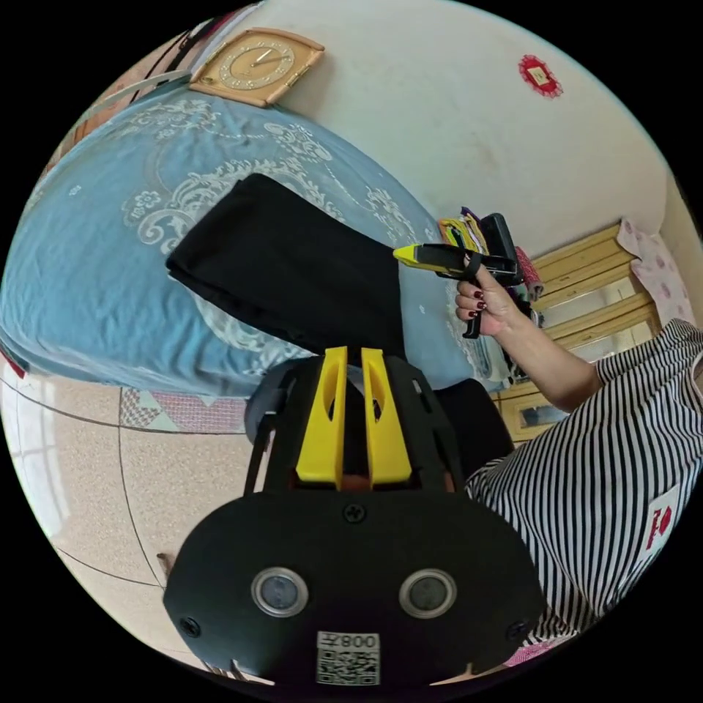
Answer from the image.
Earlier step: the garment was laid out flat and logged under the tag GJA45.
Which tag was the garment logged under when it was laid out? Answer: GJA45
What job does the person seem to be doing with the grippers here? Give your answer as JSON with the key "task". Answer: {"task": "folding a black garment"}
Which object lies further away from the lens, the spot at <524, 251> or the spot at <179, 292>? Answer: I think the spot at <524, 251>.
Please estimate how far the spot at <362, 183> lies from the black pants @ <285, 267>. Answer: About 59.0 centimetres apart.
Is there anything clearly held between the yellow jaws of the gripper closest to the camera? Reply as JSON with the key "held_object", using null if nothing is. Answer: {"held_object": null}
Taking the spot at <338, 543> as the reference, how far behind it is the spot at <283, 362> in depth? Answer: 21.7 centimetres behind.
Distance of the black pants @ <285, 267> from the lens? Answer: Roughly 25.5 centimetres from the viewpoint.
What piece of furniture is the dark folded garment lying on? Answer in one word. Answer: Bed
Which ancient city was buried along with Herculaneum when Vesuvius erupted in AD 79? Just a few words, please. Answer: Pompeii
